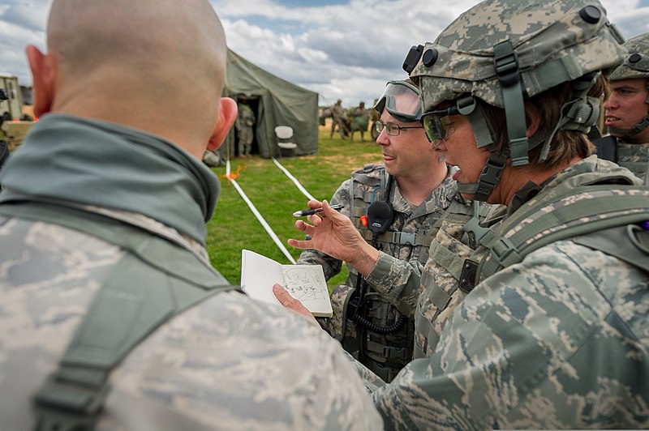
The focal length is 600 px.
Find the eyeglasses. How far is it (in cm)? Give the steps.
Location: (393, 127)
Opposite edges: (374, 126), (422, 128)
Size in pixels = √((422 - 374)² + (128 - 126)²) = 48 px
Real size ≈ 11.9 cm
Distance = focal length · real size / size in pixels = 600 · 11.9 / 48 = 148.8 cm
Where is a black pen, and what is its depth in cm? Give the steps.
Location: (315, 211)
Opposite edges: (293, 215), (344, 206)
Size in pixels = √((344 - 293)² + (215 - 206)²) = 52 px
Real size ≈ 11.4 cm
Distance = focal length · real size / size in pixels = 600 · 11.4 / 52 = 131.5 cm
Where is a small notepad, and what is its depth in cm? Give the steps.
Location: (289, 279)
Opposite edges: (241, 266), (330, 300)
Size in pixels = √((330 - 241)² + (300 - 266)²) = 95 px
Real size ≈ 19.8 cm
Distance = focal length · real size / size in pixels = 600 · 19.8 / 95 = 125.1 cm
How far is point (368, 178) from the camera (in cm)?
152.5
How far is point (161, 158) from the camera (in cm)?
68.3
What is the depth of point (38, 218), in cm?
65.2
